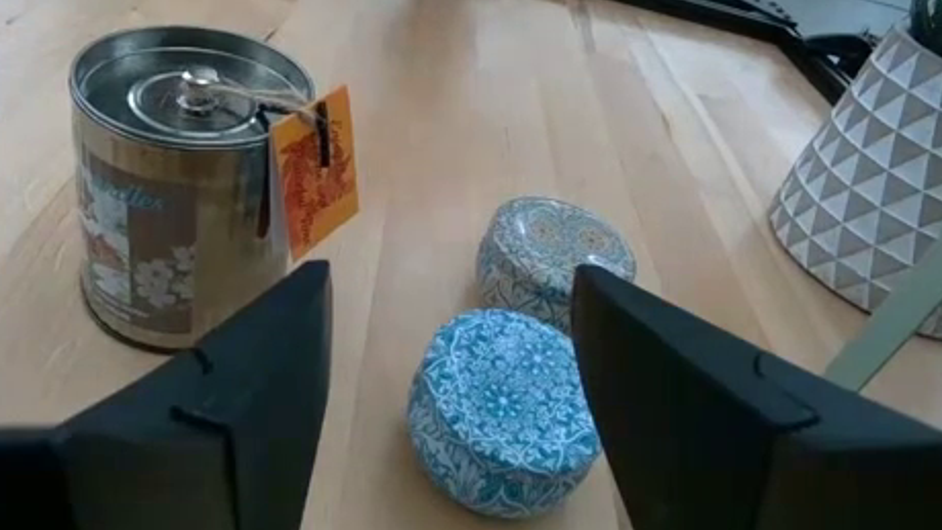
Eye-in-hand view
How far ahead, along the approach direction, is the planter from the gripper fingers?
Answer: Roughly 20.5 centimetres ahead of the tips.
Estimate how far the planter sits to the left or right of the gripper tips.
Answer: About 23.8 centimetres right.
